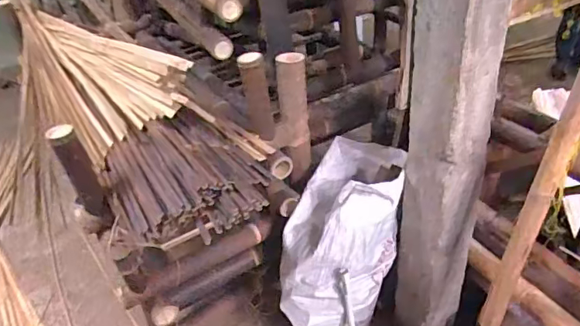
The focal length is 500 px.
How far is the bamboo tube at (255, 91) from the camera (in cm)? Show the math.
Opposite edges: (250, 51), (264, 140)
Real size ≈ 25.5 cm
Apparent size = sqrt((264 - 250)^2 + (140 - 51)^2) = 90 px
Distance from the camera = focal length * real size / apparent size = 500 * 25.5 / 90 = 141.7 cm
